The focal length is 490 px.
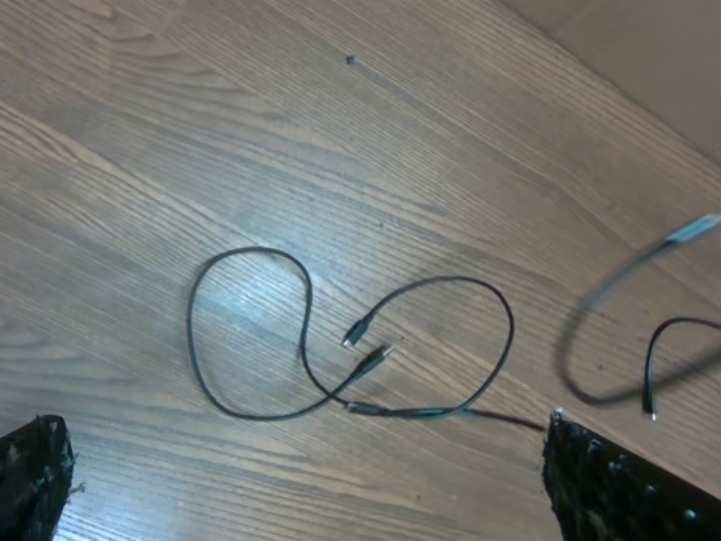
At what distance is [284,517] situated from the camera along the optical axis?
1.483ft

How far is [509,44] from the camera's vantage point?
572 millimetres

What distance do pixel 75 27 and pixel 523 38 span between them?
473mm

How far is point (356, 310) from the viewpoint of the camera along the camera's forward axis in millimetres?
488

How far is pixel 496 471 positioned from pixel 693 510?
0.51m

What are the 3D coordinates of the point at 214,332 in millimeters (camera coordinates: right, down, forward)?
(-135, 57, 438)

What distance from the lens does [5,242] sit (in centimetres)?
38.1

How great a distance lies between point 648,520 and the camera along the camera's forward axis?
0.07 meters

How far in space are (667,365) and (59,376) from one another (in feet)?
2.20

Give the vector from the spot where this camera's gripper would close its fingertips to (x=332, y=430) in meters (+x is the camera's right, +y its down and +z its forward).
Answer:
(-0.018, 0.121, 0.378)

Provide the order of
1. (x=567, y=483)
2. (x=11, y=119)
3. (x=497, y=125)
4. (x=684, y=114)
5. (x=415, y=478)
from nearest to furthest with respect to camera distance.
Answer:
(x=567, y=483) < (x=11, y=119) < (x=415, y=478) < (x=497, y=125) < (x=684, y=114)

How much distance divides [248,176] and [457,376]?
0.30 meters

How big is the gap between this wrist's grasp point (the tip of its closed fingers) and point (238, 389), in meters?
0.37

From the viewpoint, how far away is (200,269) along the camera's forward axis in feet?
1.43

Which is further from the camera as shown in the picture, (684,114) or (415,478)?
(684,114)

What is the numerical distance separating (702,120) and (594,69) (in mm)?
145

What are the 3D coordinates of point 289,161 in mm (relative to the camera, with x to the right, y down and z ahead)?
(-71, -106, 472)

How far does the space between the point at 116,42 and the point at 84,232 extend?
17.5 cm

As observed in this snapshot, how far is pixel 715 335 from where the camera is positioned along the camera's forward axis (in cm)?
65.7

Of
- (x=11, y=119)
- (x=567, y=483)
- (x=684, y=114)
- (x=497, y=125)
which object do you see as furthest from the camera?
(x=684, y=114)

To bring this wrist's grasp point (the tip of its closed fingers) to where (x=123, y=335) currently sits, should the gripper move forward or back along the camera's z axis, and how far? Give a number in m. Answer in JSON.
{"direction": "forward", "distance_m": 0.316}

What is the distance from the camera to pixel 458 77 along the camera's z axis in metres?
0.55

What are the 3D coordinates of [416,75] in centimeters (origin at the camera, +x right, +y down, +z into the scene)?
(5.8, -20.7, 52.7)

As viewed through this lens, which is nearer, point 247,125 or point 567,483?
point 567,483

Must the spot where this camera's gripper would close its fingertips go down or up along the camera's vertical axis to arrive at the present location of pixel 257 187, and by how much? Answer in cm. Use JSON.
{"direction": "up", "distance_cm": 11.3}

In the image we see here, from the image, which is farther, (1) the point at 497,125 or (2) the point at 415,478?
(1) the point at 497,125

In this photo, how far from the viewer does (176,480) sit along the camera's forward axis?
1.377 feet
